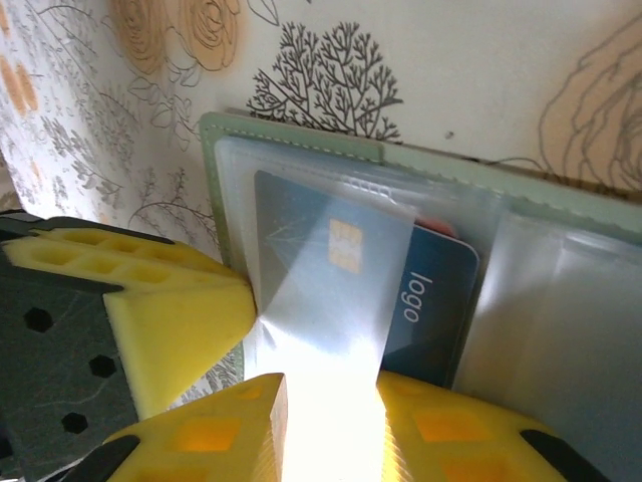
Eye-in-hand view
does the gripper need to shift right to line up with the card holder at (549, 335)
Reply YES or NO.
YES
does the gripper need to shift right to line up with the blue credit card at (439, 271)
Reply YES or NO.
YES
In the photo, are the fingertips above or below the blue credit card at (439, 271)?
below
